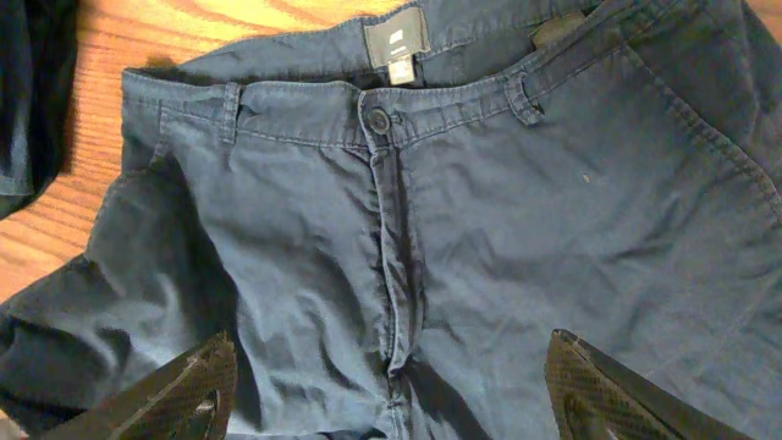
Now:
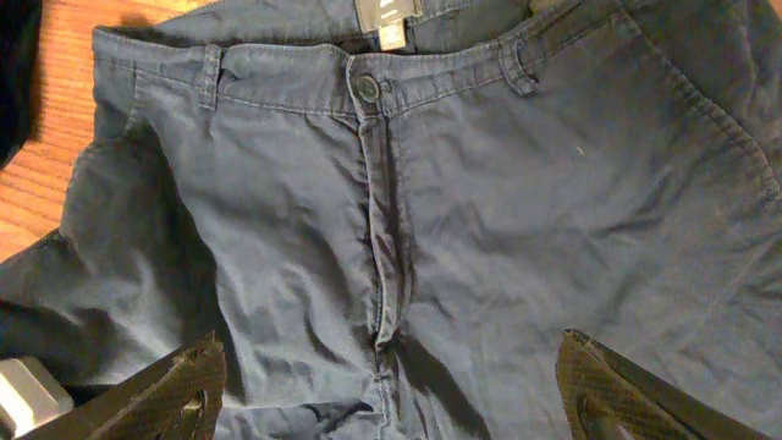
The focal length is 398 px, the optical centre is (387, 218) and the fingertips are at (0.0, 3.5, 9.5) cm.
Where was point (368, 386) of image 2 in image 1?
[381, 413]
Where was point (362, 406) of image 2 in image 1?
[375, 432]
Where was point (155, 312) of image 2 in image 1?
[178, 335]
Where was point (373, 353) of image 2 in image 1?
[386, 380]
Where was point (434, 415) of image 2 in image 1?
out of view
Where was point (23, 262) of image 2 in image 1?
[50, 285]
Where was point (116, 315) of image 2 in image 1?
[139, 338]
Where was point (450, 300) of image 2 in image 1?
[461, 326]
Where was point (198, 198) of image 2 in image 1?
[219, 227]
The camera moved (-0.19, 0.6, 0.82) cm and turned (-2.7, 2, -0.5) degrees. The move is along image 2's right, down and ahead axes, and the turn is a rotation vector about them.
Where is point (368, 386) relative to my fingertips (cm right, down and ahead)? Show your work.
Same point in image 1: (381, 413)
Lens distortion: small
Corrected for the turn = (381, 413) rotated by (2.7, -2, 0.5) degrees = (366, 390)
Parallax in y = 390 - 386 = 4 px, too small to triangulate
Estimated depth: about 24.8 cm
Right of the camera = (x - centre x) * depth / focal length = (368 - 387) * 24.8 / 398 = -1.2 cm
Down from the camera = (y - centre y) * depth / focal length = (386 - 218) * 24.8 / 398 = 10.5 cm
Offset = (right, down, depth) - fingertips = (-1.2, 10.5, 24.8) - (0.0, 3.5, 9.5) = (-1.2, 7.0, 15.3) cm
Between the fingers? no
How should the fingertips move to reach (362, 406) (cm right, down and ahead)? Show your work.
Same point in image 1: (375, 432)
Lens distortion: small
Corrected for the turn = (375, 432) rotated by (2.7, -2, 0.5) degrees = (360, 409)
Parallax in y = 409 - 406 = 3 px, too small to triangulate
Estimated depth: about 26.8 cm
Right of the camera = (x - centre x) * depth / focal length = (362 - 387) * 26.8 / 398 = -1.7 cm
Down from the camera = (y - centre y) * depth / focal length = (406 - 218) * 26.8 / 398 = 12.7 cm
Offset = (right, down, depth) - fingertips = (-1.7, 12.7, 26.8) - (0.0, 3.5, 9.5) = (-1.7, 9.2, 17.3) cm
Between the fingers? no
